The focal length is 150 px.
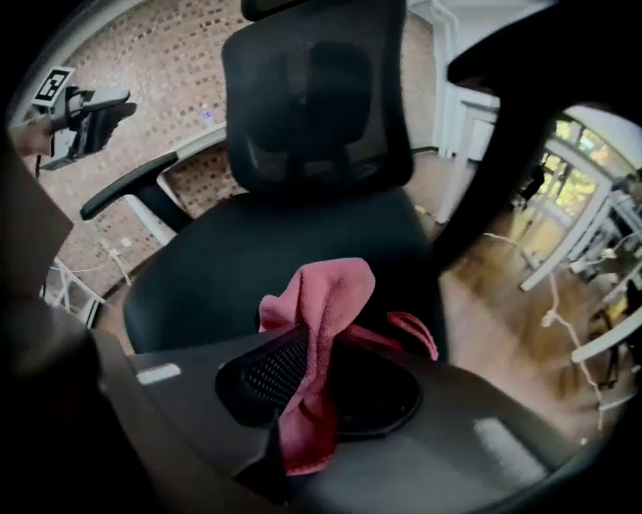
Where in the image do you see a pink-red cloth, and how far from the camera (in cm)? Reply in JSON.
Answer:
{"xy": [324, 296], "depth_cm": 10.9}

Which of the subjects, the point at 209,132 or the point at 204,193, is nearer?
the point at 209,132

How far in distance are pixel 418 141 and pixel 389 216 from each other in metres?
2.891

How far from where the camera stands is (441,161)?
1746 mm

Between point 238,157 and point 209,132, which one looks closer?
point 238,157

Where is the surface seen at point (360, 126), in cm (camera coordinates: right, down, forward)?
(7.4, -23.9, 23.9)

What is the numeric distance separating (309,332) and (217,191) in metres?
1.550

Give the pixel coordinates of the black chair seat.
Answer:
(262, 257)

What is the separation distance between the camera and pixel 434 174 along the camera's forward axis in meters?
1.427

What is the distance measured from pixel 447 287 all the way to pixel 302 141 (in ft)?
2.749

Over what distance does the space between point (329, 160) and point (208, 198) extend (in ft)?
4.591

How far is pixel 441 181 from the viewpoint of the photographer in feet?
4.263

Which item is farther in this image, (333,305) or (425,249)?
(425,249)

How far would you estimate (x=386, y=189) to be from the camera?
11.31 inches

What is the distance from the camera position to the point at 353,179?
31.3cm

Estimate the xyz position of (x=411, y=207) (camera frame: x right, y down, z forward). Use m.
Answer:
(0.154, -0.074, 0.232)

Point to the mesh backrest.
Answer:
[315, 95]

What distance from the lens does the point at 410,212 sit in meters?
0.221

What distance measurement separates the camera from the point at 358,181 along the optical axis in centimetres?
31.4

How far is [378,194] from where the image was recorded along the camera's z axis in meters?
0.276
